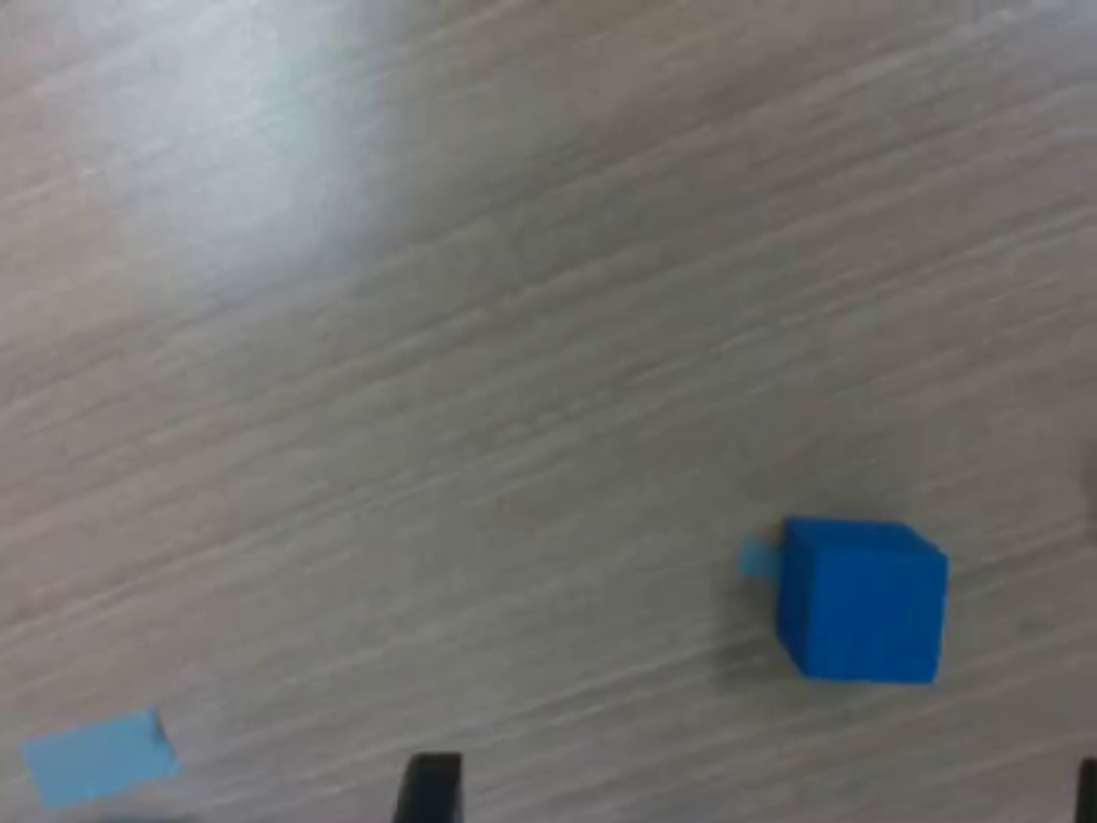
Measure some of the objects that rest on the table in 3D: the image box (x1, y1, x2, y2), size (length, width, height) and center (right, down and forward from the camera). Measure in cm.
1. blue cube: [776, 518, 948, 684], [2.6, 2.6, 2.8], [6.0, 3.5, 20.9] cm

